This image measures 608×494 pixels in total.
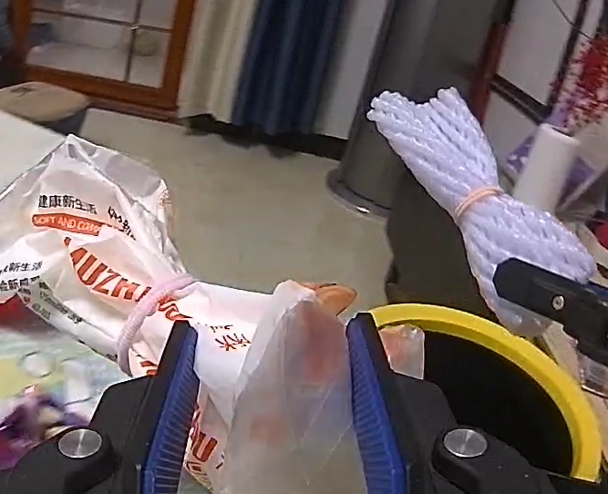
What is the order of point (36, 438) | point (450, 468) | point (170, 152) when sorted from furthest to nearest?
1. point (170, 152)
2. point (36, 438)
3. point (450, 468)

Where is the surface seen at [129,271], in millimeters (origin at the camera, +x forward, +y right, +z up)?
(150, -48, -7)

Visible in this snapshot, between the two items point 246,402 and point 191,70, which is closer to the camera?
point 246,402

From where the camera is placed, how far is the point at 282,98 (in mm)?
2047

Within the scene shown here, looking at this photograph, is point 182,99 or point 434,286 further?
point 182,99

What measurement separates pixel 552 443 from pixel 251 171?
1660mm

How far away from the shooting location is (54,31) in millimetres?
2215

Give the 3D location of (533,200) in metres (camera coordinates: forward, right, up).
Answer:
(1.075, 0.469, 0.089)

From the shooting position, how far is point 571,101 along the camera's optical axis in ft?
3.457

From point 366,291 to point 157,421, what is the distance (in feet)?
4.816

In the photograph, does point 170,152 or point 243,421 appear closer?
point 243,421

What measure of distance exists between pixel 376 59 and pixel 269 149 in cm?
60.6

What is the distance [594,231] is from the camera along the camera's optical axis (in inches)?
41.14

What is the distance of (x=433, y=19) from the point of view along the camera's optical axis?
1.658 metres

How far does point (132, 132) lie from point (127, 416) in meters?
2.125

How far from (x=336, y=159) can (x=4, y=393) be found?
2.104 metres

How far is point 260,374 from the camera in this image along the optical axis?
0.396ft

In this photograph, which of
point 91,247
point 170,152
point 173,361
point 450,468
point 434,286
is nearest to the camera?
point 450,468

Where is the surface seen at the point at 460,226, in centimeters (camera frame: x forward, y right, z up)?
(26.4, 7.6, 0.9)

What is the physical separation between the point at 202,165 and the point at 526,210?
1.796m

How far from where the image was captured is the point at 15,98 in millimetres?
1480

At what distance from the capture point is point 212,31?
6.412ft

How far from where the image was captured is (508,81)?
178.3cm
